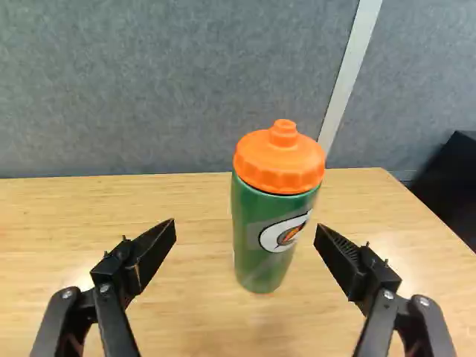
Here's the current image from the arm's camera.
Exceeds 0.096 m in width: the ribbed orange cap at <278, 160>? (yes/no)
No

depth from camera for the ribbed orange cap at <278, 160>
The depth is 0.116 m.

